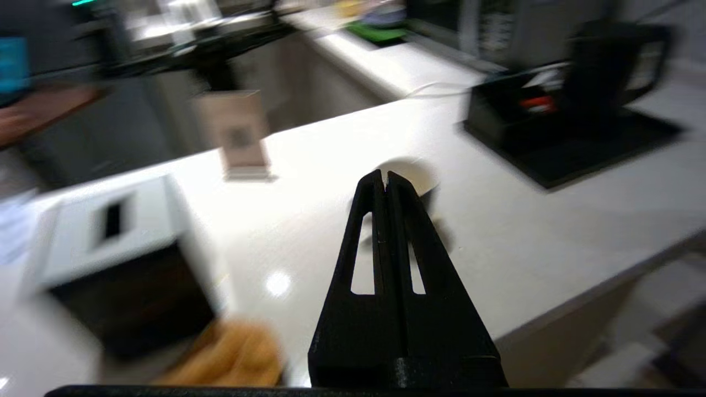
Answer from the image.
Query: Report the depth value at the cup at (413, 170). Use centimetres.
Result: 51.2 centimetres
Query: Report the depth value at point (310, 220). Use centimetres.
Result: 58.3 centimetres
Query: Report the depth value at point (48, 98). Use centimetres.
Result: 108.6 centimetres
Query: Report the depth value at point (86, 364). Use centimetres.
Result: 40.7 centimetres
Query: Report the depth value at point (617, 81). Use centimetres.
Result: 62.5 centimetres
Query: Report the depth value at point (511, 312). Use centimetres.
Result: 43.2 centimetres
